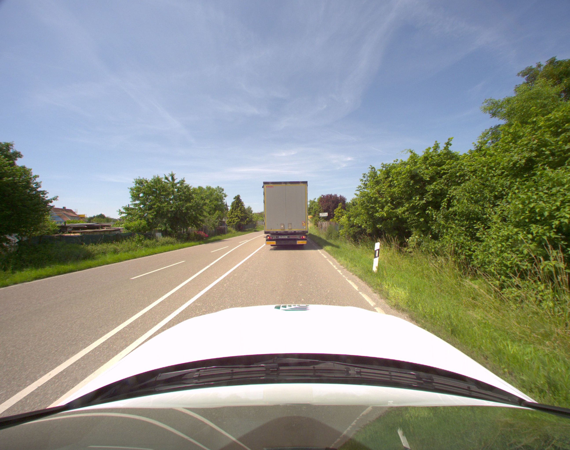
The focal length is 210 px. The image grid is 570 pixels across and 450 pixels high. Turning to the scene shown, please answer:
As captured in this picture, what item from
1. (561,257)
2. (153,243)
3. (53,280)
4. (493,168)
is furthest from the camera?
(153,243)

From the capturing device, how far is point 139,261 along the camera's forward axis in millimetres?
10308

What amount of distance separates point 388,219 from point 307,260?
368 centimetres

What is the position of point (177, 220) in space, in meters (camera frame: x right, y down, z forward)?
(-10.72, -0.30, 20.54)

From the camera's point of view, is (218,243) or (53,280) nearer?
(53,280)

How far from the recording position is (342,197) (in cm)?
4258

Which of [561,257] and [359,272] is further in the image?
[359,272]

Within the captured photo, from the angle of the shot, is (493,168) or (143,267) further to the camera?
(143,267)

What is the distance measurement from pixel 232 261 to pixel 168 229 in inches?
512

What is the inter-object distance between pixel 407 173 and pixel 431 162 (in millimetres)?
891

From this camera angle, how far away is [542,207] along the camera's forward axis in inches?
142

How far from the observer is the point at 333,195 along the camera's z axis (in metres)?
44.9

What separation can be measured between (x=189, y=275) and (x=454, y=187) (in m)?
8.65

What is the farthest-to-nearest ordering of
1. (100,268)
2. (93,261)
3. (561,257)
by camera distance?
1. (93,261)
2. (100,268)
3. (561,257)

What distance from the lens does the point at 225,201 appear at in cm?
6430

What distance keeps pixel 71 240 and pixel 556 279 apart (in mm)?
18136

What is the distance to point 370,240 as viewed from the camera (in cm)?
1188

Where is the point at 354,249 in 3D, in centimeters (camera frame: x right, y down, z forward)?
(359, 139, 1168)

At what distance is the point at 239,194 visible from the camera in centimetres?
4458

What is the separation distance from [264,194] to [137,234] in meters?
10.1

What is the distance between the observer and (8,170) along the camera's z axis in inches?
335

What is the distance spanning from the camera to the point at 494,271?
4.35 metres

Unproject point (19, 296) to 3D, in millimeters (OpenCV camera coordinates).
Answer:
(-6548, 1735, 5182)
